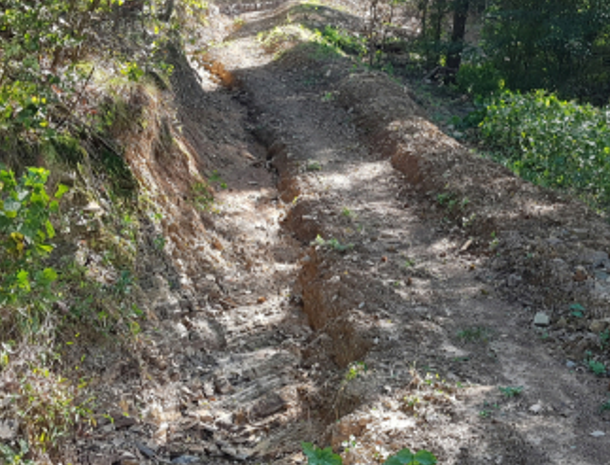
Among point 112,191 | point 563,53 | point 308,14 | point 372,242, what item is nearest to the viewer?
point 112,191

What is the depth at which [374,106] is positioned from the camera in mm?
13136

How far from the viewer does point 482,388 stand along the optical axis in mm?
4963

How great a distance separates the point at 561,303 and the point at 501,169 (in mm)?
3778

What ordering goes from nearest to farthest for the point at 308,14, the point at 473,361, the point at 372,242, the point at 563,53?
the point at 473,361, the point at 372,242, the point at 563,53, the point at 308,14

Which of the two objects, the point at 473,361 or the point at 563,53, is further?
the point at 563,53

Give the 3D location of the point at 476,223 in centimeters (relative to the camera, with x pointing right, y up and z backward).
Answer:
(193, 9, -797)

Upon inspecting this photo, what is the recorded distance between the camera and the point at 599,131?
994 centimetres

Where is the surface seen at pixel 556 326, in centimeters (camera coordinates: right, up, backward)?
(212, -79, -592)

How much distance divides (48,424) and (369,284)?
3.15 meters

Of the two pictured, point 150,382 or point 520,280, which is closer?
point 150,382

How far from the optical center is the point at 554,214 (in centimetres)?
770

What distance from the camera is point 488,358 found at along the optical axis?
5.42 meters

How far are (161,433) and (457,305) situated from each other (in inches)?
108

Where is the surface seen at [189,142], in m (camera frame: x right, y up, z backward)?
(-1.48, 1.18, -9.87)

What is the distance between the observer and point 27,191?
12.9 feet

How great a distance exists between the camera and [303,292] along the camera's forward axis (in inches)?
282

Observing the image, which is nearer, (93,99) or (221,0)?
(93,99)

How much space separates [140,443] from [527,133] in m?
7.83

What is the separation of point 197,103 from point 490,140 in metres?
4.98

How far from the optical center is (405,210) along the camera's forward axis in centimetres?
907

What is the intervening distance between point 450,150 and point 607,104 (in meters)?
5.65

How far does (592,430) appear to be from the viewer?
4.51m
